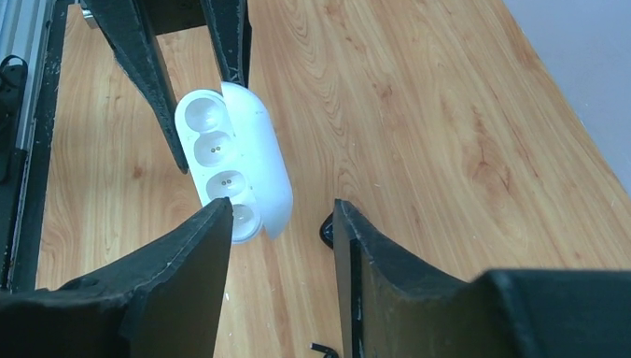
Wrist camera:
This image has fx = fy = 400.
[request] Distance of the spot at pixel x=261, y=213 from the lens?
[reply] 15.3 cm
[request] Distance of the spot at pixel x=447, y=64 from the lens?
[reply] 59.2 cm
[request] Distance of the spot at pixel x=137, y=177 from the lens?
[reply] 49.8 cm
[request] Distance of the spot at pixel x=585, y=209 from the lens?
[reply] 49.4 cm
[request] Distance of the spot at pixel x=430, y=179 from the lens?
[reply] 50.8 cm
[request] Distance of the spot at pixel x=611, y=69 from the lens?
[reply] 49.3 cm
